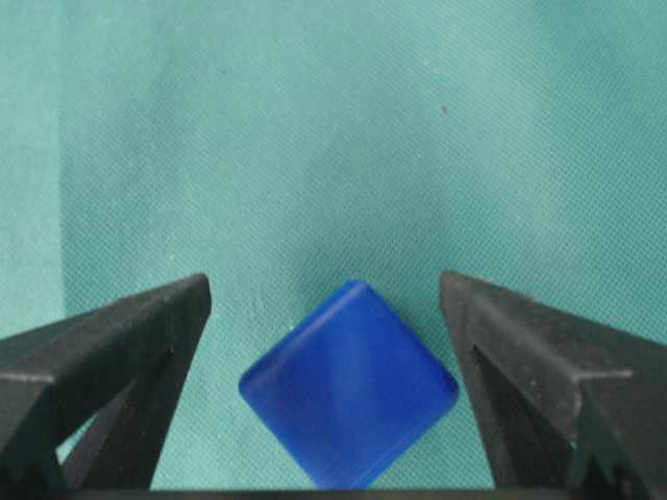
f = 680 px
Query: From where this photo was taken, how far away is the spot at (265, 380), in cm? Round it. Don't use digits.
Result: Sixteen centimetres.
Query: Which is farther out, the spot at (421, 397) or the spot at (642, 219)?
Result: The spot at (642, 219).
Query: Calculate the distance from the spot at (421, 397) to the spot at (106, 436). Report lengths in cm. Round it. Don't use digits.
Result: Seven centimetres.
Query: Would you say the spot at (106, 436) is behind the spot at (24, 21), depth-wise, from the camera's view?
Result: No.
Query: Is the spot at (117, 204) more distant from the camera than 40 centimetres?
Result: No.
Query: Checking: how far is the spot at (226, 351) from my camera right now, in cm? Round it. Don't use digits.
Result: Twenty centimetres.
